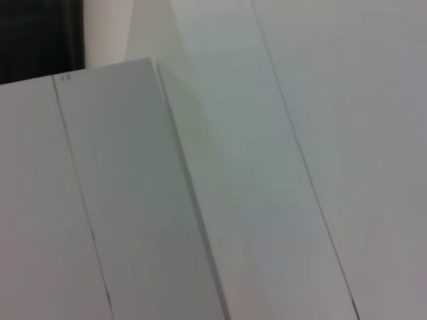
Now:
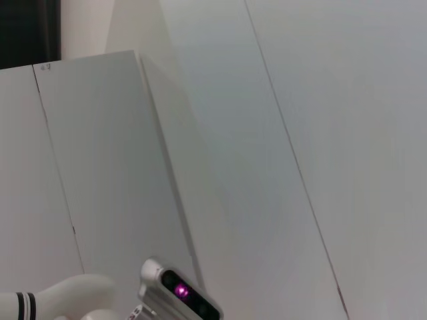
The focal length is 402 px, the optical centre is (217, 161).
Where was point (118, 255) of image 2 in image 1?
[139, 261]
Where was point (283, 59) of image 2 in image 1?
[292, 66]
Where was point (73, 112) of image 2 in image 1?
[93, 121]
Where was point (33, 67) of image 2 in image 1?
[52, 77]
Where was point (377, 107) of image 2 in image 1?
[389, 115]
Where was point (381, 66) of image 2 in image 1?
[391, 73]
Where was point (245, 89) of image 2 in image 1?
[257, 97]
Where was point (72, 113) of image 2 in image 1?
[92, 122]
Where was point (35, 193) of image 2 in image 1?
[57, 201]
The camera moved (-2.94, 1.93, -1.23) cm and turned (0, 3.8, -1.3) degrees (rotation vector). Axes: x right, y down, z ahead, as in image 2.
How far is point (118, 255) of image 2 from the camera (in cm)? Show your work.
Same point in image 1: (139, 261)
Lens distortion: small
Corrected for the turn = (139, 261) rotated by (0, -3.8, 1.3) degrees = (109, 260)
Parallax in x = 109 − 118 = -9 px, too small to triangulate
Estimated depth ≈ 142.5 cm
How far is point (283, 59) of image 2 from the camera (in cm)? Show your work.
Same point in image 1: (292, 66)
Lens distortion: small
Corrected for the turn = (292, 66) rotated by (0, -3.8, 1.3) degrees = (267, 68)
Parallax in x = 267 − 283 = -16 px
Pixels from centre = 267 − 217 = 50 px
Depth = (focal length × move right − pixels from centre × move ahead) / parallax = (402 × (-2.94) − 50 × (-1.23)) / (-16) = (-1181.88 − (-61.5)) / (-16) = -1120.38 / (-16) = 70.0 cm
